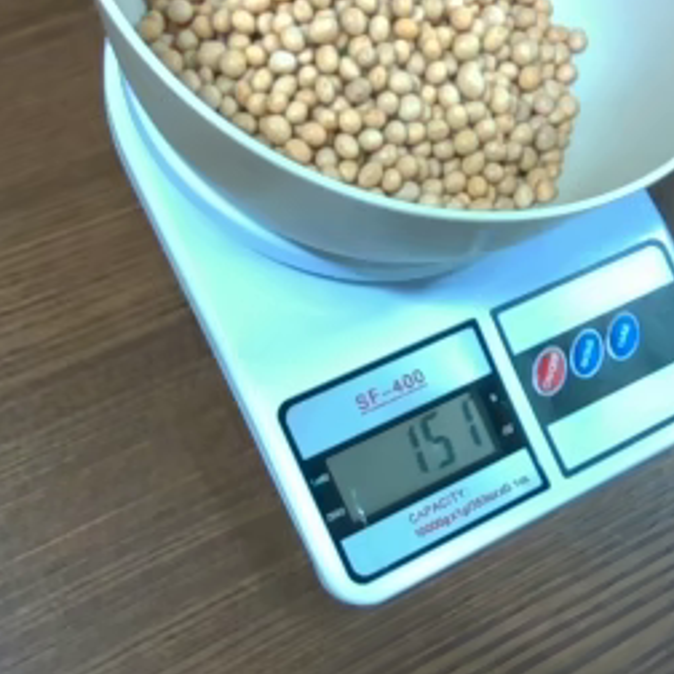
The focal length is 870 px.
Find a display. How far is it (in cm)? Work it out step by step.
Position in the image: (434, 442)
Edge pixels: (339, 494), (482, 419)
Span in pixels = sqrt((482 - 339)^2 + (494 - 419)^2) = 161 px
Actual span ≈ 4.8 cm
Depth = focal length * actual span / span in pixels = 870 * 4.8 / 161 = 25.9 cm
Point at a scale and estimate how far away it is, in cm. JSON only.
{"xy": [458, 394], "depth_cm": 25.5}
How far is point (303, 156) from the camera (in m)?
0.218
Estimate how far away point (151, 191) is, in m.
0.249
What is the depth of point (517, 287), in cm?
26.4
